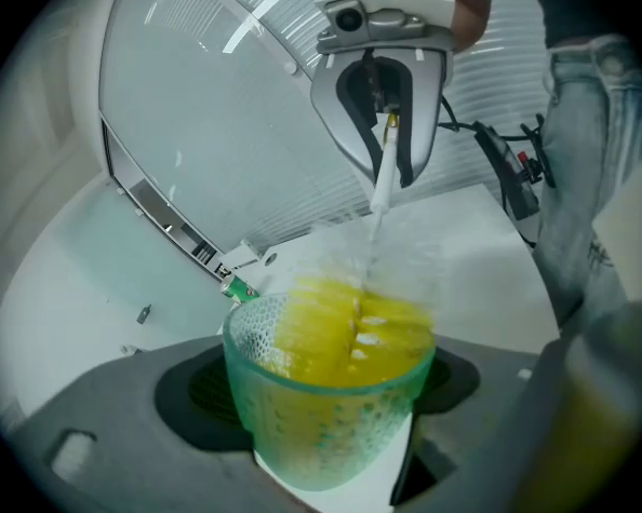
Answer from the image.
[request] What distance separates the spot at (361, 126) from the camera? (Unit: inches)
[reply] ~3.2 in
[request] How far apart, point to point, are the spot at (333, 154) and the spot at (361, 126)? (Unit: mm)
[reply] ~394 mm
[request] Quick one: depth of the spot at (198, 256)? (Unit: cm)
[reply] ~176.6 cm
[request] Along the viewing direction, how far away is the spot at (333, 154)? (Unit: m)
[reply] ~0.415 m
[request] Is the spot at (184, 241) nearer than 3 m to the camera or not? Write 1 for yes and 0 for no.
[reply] 0
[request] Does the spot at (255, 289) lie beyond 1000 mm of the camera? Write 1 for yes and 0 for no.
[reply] 0
